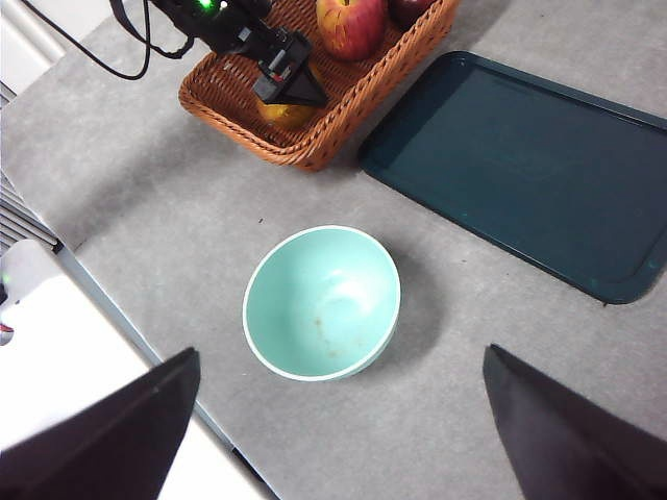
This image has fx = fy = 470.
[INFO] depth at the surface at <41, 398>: 17.0 in
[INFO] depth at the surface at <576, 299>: 13.5 in
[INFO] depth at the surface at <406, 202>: 16.6 in
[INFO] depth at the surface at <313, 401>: 14.3 in
